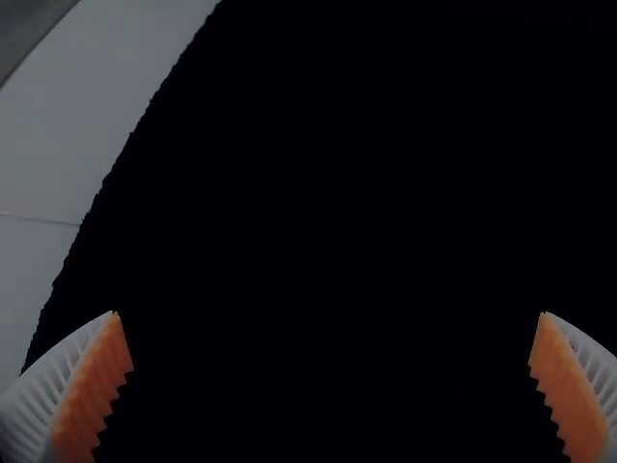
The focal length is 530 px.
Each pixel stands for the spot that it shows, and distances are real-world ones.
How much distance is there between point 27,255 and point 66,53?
24.9 centimetres

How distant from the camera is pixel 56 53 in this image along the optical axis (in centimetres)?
42.5

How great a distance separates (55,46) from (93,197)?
0.815ft

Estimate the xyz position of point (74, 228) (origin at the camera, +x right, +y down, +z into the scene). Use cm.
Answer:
(-16.3, -0.8, 29.5)

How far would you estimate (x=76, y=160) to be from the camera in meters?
0.33

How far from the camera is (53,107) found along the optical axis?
0.37m

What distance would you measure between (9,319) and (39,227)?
0.07 meters

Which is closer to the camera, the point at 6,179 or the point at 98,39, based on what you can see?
the point at 6,179

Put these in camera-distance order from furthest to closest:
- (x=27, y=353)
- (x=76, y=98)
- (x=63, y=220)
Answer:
(x=76, y=98), (x=63, y=220), (x=27, y=353)

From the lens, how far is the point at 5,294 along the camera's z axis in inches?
10.33

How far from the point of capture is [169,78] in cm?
36.3

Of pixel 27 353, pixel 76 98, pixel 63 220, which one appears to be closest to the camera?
pixel 27 353

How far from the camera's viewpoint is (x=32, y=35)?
43.9 centimetres

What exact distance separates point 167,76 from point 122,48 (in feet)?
0.33

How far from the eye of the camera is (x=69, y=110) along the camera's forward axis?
366mm

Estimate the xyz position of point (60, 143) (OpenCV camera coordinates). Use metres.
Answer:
(-0.208, -0.073, 0.342)

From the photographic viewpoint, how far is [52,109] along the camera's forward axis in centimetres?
36.8

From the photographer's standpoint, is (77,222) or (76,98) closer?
(77,222)

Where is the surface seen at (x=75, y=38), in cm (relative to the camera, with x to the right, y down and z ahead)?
(-26.6, -20.7, 44.0)

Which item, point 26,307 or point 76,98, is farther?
point 76,98

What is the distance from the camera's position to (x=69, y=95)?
379 millimetres

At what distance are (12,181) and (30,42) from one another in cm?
22.1
